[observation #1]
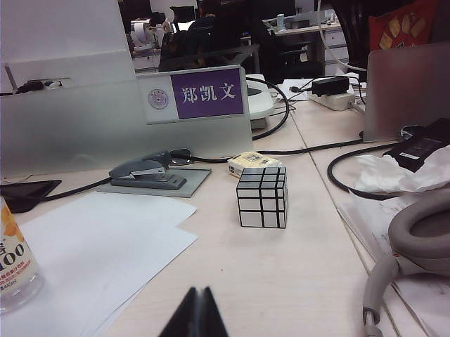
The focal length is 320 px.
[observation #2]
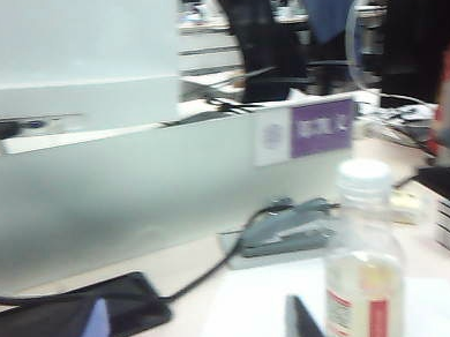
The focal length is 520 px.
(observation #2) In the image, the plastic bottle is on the right.
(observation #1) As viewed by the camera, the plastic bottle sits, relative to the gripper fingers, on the left.
